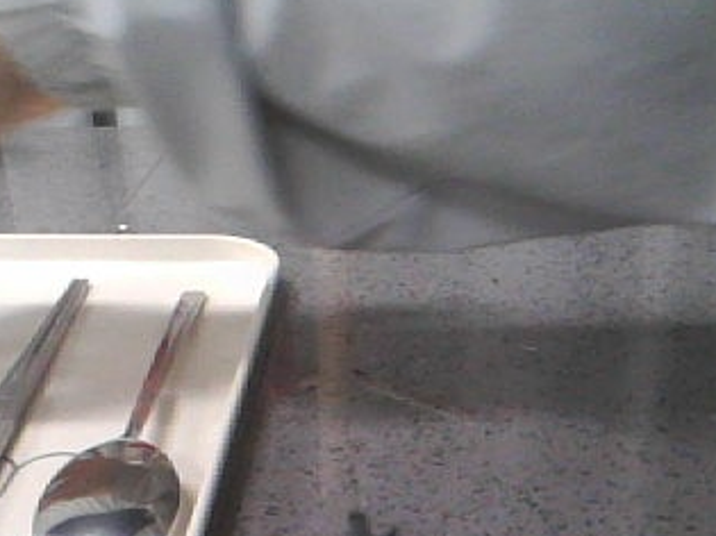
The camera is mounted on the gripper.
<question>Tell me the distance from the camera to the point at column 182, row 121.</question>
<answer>9.9 inches</answer>
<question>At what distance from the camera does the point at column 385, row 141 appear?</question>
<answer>10.0 inches</answer>
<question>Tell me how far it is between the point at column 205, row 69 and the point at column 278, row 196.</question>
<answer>1.4 inches</answer>
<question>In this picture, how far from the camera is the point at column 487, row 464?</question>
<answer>12.5 inches</answer>
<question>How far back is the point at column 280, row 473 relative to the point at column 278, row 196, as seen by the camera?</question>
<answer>1.9 inches</answer>
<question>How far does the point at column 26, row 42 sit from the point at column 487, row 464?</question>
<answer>6.6 inches</answer>
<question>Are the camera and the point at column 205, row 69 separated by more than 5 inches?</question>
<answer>yes</answer>
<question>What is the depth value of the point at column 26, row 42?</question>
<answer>10.2 inches</answer>
